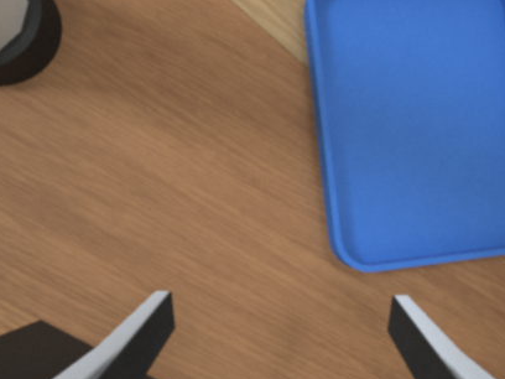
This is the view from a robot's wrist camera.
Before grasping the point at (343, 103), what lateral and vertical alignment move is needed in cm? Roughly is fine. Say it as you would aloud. Five centimetres to the right, ten centimetres up
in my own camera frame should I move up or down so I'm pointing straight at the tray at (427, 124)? Up
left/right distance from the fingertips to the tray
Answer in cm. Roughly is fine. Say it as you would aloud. Twelve centimetres to the right
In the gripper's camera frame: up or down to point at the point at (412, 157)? Up
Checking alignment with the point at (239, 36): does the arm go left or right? Left
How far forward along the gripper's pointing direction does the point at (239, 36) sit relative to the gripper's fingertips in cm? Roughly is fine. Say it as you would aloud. Fifteen centimetres
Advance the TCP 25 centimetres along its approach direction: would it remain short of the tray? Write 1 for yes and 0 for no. 0
